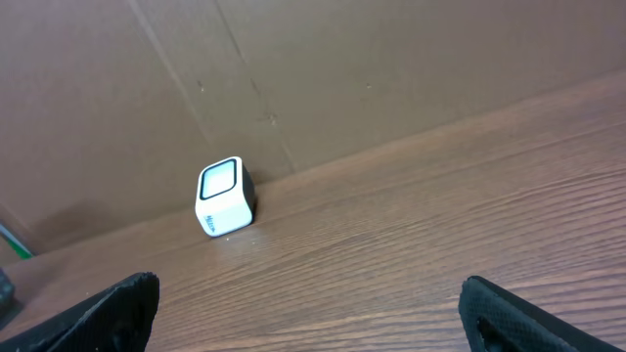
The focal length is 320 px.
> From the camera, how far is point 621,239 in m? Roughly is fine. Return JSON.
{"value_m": 0.27}
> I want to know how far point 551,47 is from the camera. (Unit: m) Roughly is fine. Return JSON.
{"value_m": 0.50}
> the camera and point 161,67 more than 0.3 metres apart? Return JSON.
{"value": true}
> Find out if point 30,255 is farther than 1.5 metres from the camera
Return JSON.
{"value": false}
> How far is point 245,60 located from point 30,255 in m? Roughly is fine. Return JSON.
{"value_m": 0.88}
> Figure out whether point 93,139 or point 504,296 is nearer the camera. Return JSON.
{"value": "point 504,296"}
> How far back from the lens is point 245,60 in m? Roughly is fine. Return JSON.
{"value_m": 0.57}
